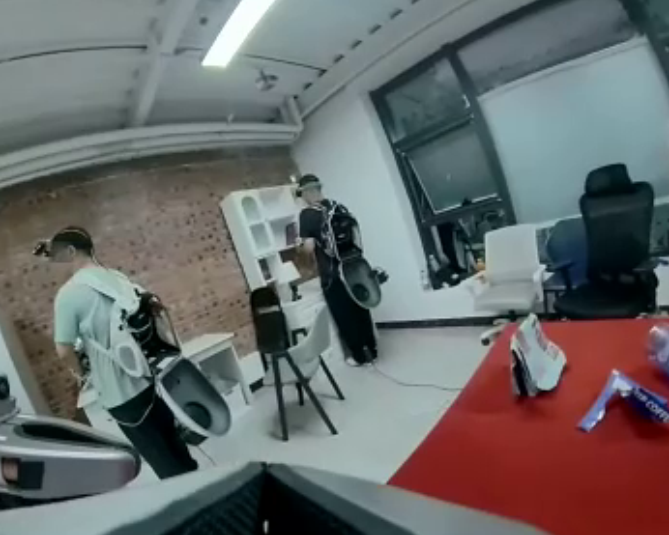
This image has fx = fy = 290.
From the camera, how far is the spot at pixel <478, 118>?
About 265.9 cm from the camera.
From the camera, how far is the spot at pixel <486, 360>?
About 62.0 cm from the camera.
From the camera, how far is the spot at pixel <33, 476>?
About 8.3 cm from the camera.
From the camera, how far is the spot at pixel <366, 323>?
About 261.8 cm from the camera.
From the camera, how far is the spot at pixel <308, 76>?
About 296.7 cm from the camera.
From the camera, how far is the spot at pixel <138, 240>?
About 217.5 cm from the camera.
